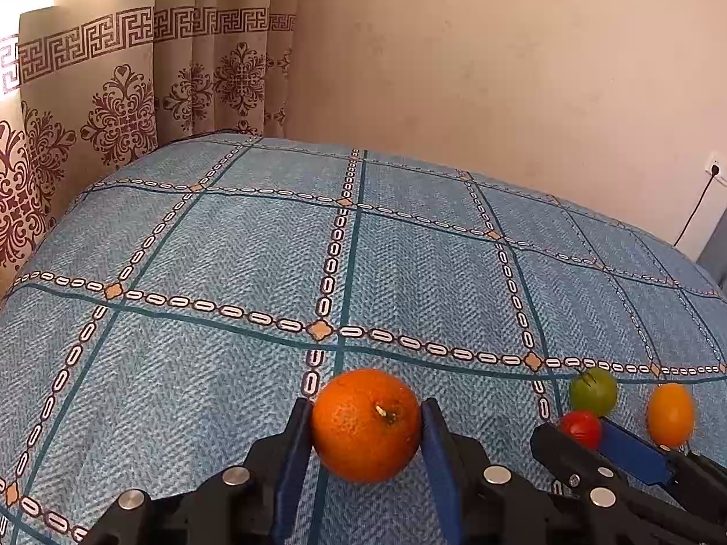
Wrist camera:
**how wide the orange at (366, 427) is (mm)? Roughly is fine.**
35

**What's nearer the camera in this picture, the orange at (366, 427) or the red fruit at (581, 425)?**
orange

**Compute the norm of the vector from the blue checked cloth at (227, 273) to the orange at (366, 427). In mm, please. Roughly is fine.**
137

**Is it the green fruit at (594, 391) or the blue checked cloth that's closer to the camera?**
green fruit

